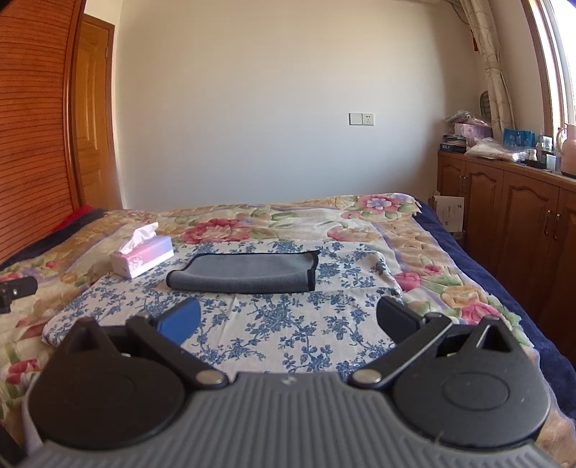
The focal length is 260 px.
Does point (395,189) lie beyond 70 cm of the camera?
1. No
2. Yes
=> 2.
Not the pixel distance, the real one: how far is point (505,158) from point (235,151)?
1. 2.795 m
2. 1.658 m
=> 2.
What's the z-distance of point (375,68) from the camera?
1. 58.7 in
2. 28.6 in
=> 1.
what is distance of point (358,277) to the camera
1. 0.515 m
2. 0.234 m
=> 1.
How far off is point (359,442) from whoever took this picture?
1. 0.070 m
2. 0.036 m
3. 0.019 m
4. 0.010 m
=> 2.
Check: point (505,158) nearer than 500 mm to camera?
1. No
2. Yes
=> 1.
